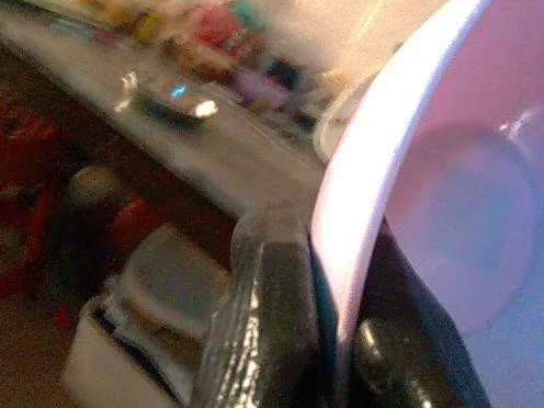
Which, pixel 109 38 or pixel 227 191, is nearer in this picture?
pixel 227 191

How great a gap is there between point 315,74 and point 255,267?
1.082 metres

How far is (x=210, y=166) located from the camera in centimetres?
49.8

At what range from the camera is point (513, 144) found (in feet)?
0.418

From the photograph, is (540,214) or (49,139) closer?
(540,214)

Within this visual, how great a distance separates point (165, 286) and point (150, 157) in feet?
1.670

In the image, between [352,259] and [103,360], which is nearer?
[352,259]

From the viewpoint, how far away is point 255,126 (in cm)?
80.8

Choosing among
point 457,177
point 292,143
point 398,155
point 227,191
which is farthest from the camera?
point 292,143

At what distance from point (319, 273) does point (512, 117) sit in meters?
0.088

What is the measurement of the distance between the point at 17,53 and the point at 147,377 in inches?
23.37

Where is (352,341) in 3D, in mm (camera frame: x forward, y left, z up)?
(62, -11, -19)

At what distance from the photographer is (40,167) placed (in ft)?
3.050

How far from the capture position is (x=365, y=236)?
62mm

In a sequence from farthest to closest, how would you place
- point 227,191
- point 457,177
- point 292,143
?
point 292,143, point 227,191, point 457,177

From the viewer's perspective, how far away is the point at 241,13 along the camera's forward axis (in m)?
1.075

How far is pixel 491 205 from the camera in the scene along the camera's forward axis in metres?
0.129

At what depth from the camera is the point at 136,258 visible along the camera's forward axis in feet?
3.205

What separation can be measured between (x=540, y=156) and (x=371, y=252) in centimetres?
9.5

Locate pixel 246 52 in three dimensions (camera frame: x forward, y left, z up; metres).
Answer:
(1.108, 0.064, 0.384)

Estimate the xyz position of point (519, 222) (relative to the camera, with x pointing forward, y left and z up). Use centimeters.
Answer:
(13.3, -7.5, -0.5)

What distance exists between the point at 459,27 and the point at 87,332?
3.199ft

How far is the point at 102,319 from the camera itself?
0.897m
